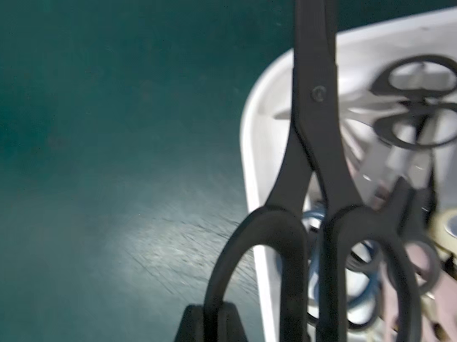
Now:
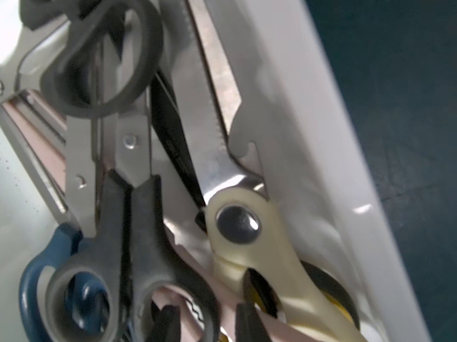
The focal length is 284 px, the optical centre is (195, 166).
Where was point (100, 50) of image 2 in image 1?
[399, 122]
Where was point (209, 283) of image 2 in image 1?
[431, 258]
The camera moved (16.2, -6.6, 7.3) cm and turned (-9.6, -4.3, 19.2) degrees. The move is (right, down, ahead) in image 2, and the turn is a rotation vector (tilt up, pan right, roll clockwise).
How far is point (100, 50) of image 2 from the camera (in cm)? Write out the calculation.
Match in image 1: (399, 122)
Lens distortion: small, but non-square pixels can throw off triangulation
Estimated depth ≈ 9.8 cm
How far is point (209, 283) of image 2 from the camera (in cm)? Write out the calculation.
Match in image 1: (431, 258)
Lens distortion: small, but non-square pixels can throw off triangulation
Estimated depth ≈ 9.7 cm
